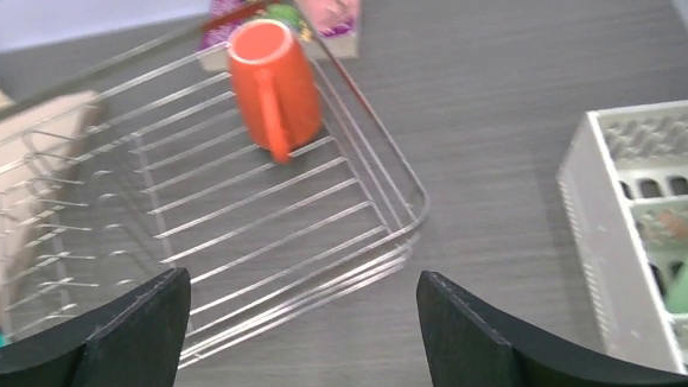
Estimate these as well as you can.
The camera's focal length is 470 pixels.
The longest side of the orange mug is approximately 122 mm.
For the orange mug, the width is 75 mm.
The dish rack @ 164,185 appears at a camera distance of 519 mm.
